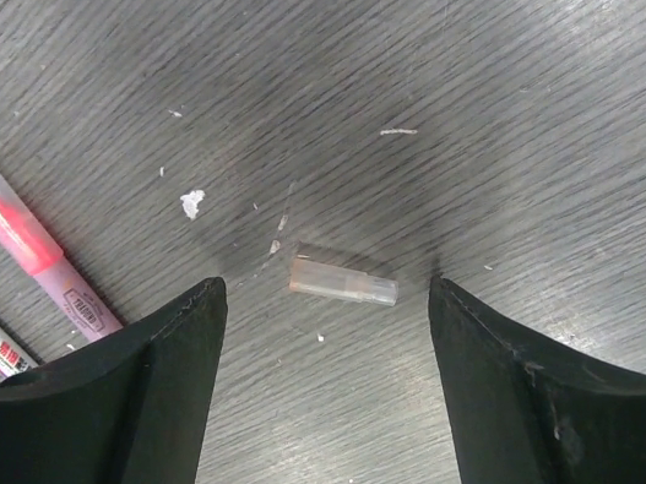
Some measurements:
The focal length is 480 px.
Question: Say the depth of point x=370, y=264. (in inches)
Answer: Its depth is about 5.9 inches.

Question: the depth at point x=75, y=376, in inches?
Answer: Roughly 3.0 inches from the viewpoint.

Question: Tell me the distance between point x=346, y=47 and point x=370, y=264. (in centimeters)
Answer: My estimate is 6.4 centimeters.

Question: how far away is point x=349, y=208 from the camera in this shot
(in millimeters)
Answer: Depth: 142 millimeters.

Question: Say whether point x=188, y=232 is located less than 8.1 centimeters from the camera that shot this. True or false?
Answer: false

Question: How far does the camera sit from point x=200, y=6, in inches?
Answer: Looks like 4.7 inches.

